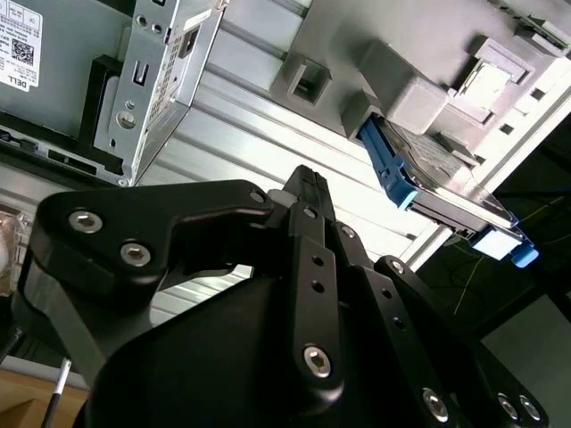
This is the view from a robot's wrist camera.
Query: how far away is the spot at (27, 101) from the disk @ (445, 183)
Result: 10 in
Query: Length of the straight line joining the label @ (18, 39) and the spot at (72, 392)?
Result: 48 in
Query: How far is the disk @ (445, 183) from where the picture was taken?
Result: 10 in
